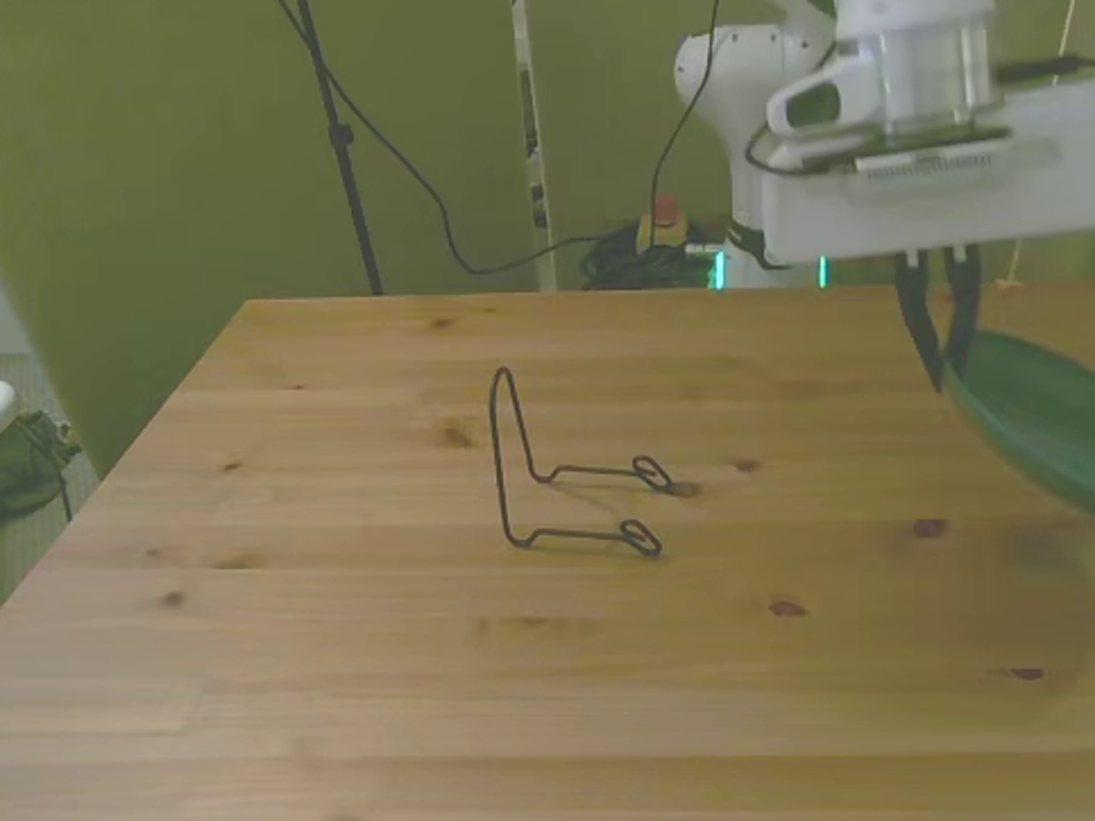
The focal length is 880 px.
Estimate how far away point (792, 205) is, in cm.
53.1
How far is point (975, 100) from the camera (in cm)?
46.9
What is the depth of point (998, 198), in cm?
49.8
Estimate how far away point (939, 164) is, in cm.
50.2
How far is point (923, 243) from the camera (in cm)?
51.9
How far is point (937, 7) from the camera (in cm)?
45.1
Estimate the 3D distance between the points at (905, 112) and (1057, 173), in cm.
9.4
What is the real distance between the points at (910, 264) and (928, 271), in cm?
1.1
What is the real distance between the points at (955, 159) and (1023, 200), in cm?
4.4
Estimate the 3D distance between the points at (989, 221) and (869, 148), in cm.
8.0
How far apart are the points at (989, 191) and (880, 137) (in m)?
0.068
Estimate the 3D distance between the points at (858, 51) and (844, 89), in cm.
2.1
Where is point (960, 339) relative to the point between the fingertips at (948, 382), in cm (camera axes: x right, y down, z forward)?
-0.1, -2.7, -2.4
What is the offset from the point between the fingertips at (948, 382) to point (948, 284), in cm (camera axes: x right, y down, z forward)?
-1.2, -6.0, -3.5
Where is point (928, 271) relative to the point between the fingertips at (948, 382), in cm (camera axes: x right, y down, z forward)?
-2.5, -6.8, -3.5
